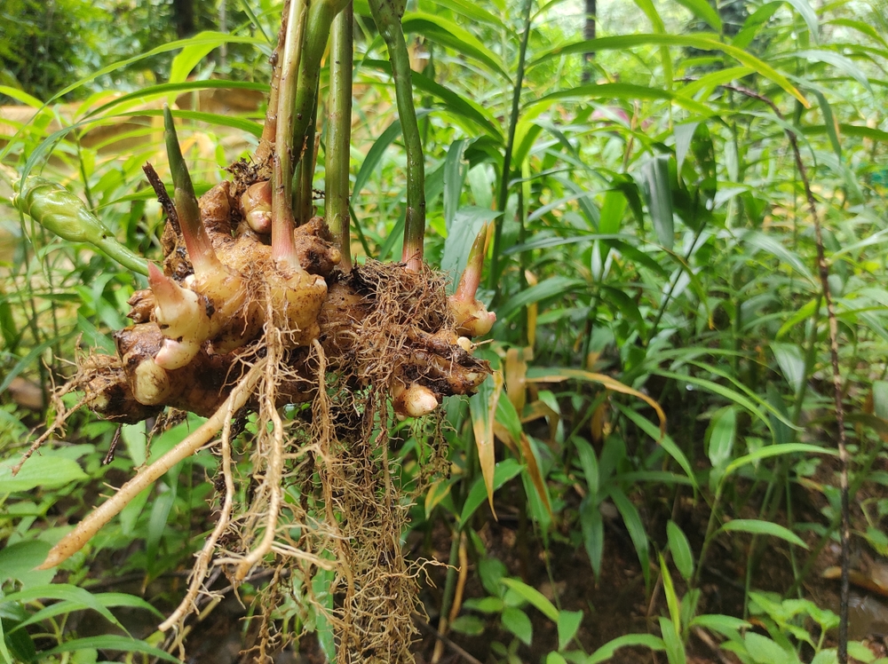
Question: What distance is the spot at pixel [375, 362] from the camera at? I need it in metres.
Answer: around 0.262 m

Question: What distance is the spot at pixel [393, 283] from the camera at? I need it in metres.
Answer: around 0.275 m

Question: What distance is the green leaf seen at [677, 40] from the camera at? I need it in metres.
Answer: around 0.315 m

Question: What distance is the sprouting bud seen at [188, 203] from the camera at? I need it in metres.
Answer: around 0.222 m

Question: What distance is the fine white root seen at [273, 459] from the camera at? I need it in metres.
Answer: around 0.228 m

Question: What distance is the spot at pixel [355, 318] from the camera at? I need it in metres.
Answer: around 0.271 m

